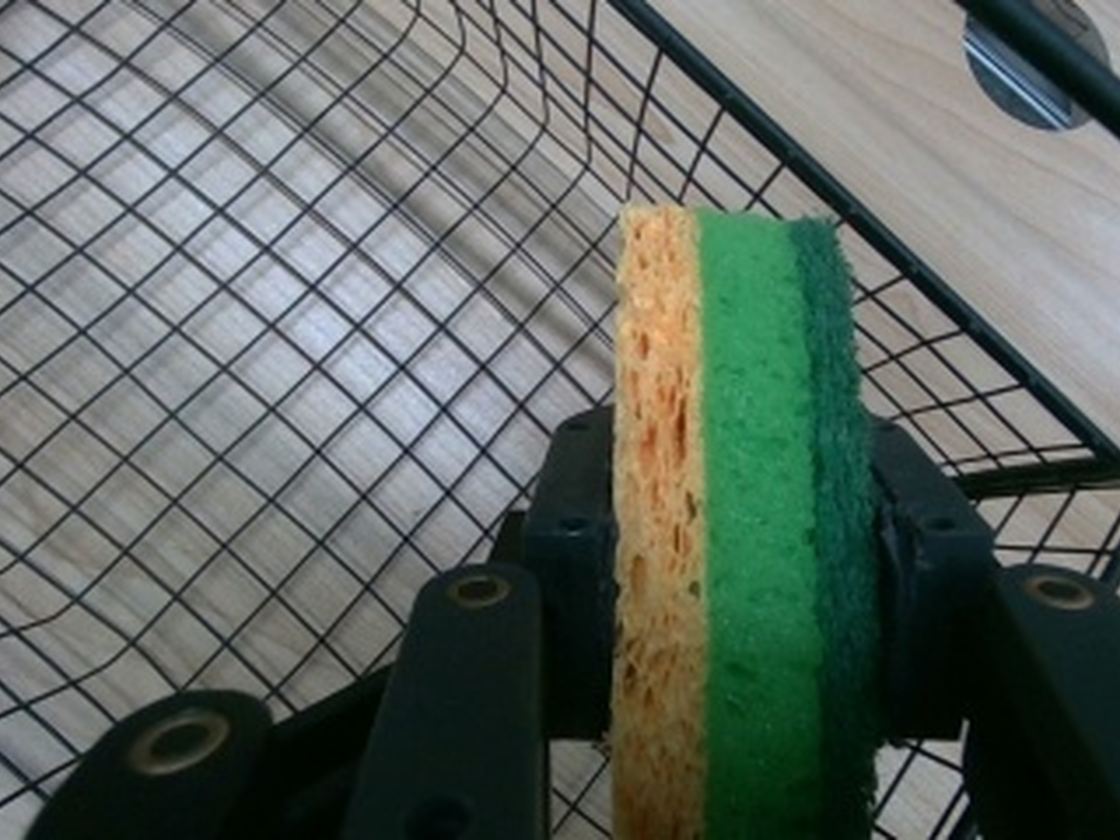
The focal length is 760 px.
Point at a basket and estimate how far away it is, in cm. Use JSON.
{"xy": [271, 201], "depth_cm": 17.0}
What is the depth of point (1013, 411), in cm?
20.1
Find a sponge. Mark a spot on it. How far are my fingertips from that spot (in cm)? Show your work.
Where the fingertips would meet: at (720, 463), depth ~ 11.2 cm
Sponge: at (747, 607), depth ~ 7.3 cm
Ahead = object depth - fingertip depth = 7.3 - 11.2 = -3.9 cm
Right of the fingertips ~ 0.0 cm
Down from the fingertips ~ 1.2 cm
Total distance = sqrt(ahead**2 + right**2 + down**2) = sqrt((-3.9)**2 + 0.0**2 + 1.2**2) = 4.1 cm
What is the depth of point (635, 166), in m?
0.189
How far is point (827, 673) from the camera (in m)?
0.072
